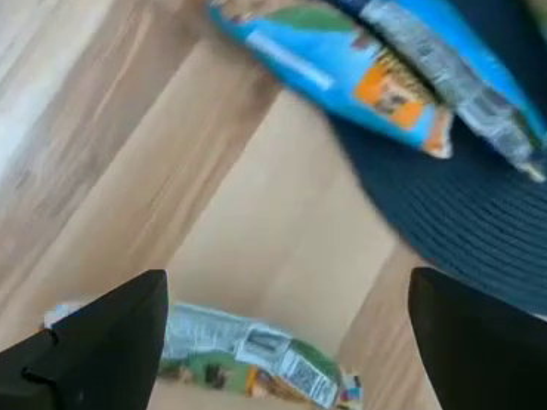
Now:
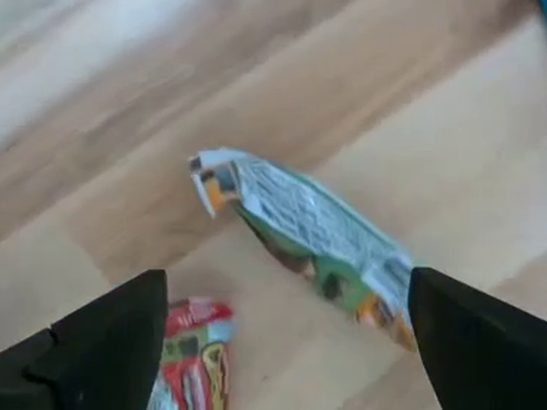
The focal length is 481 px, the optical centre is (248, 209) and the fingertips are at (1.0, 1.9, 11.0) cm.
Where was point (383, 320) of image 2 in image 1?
[270, 387]
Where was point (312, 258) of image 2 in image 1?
[184, 363]
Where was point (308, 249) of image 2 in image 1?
[174, 359]
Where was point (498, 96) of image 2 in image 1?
[283, 159]
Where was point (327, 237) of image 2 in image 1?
[190, 338]
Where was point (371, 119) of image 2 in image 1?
[187, 222]
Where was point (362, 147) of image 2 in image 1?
[190, 247]
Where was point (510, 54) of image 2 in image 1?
[276, 123]
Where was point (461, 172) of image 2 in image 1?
[282, 231]
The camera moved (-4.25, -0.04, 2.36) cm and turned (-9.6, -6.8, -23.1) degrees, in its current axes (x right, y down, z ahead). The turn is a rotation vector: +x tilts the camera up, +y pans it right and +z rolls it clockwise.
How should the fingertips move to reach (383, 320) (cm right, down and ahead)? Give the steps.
In image 1: (270, 387)
Lens distortion: small
With the camera's turn undone = (270, 387) rotated by (9.6, 6.8, 23.1) degrees = (271, 308)
Disparity in x = 271 - 383 = -112 px
Pixels from centre = 271 - 248 = 23 px
Depth = (focal length * move right - pixels from centre * move ahead) / disparity = (481 * (-4.25) - 23 * 2.36) / (-112) = (-2044.25 - 54.28) / (-112) = -2098.53 / (-112) = 18.7 cm
Right of the camera = (x - centre x) * depth / focal length = (383 - 248) * 18.7 / 481 = 5.2 cm
Down from the camera = (y - centre y) * depth / focal length = (320 - 209) * 18.7 / 481 = 4.3 cm
From the fingertips = (right, down, depth) - fingertips = (5.2, 4.3, 18.7) - (1.0, 1.9, 11.0) = (4.2, 2.4, 7.7) cm
Would closing now pinch that exact spot? no
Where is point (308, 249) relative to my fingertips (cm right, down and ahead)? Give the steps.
In image 1: (174, 359)
Lens distortion: small
With the camera's turn undone = (174, 359) rotated by (9.6, 6.8, 23.1) degrees = (197, 247)
Disparity in x = 197 - 308 = -111 px
Pixels from centre = 197 - 248 = -51 px
Depth = (focal length * move right - pixels from centre * move ahead) / disparity = (481 * (-4.25) - (-51) * 2.36) / (-111) = (-2044.25 - (-120.36)) / (-111) = -1923.89 / (-111) = 17.3 cm
Right of the camera = (x - centre x) * depth / focal length = (308 - 248) * 17.3 / 481 = 2.2 cm
Down from the camera = (y - centre y) * depth / focal length = (249 - 209) * 17.3 / 481 = 1.4 cm
From the fingertips = (right, down, depth) - fingertips = (2.2, 1.4, 17.3) - (1.0, 1.9, 11.0) = (1.2, -0.5, 6.3) cm
Would closing now pinch that exact spot? no
